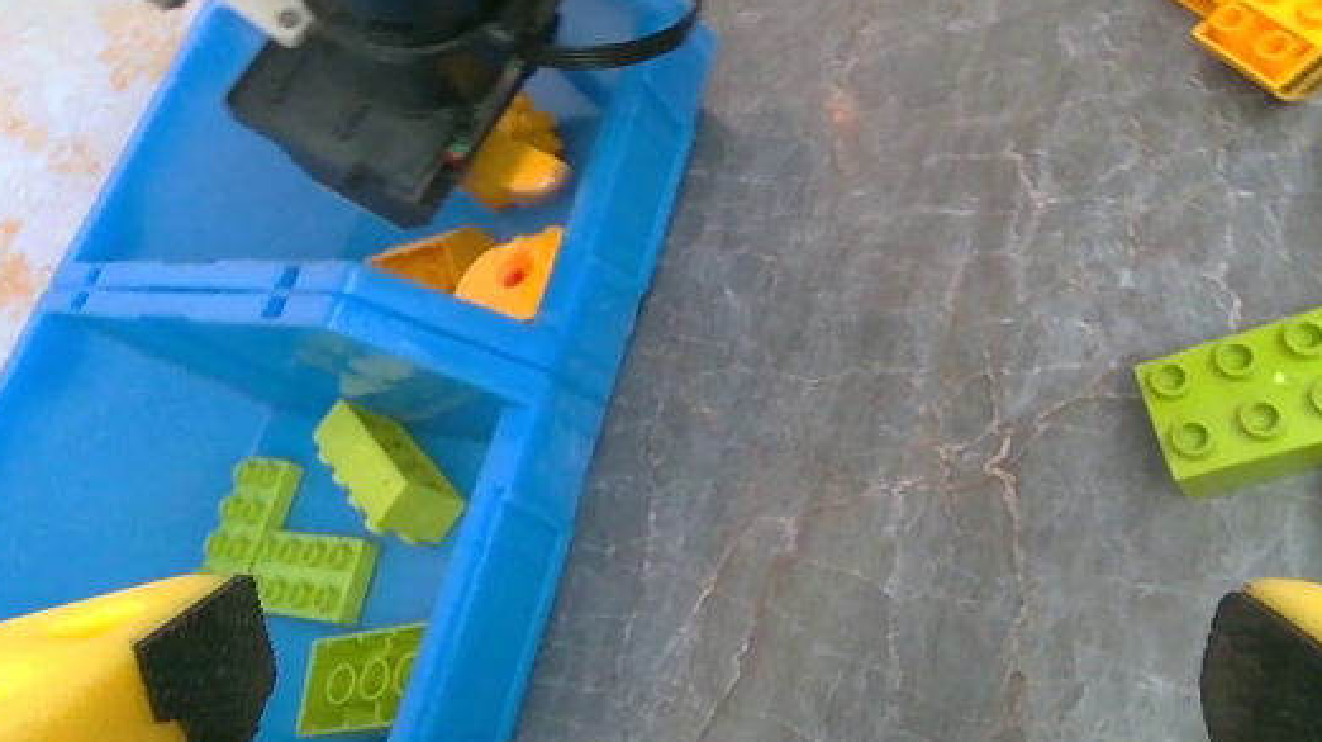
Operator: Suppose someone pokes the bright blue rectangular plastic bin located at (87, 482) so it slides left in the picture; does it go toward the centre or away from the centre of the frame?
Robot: away from the centre
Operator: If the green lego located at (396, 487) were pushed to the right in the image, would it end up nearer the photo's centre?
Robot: yes
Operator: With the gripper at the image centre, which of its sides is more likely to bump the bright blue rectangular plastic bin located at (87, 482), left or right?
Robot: left
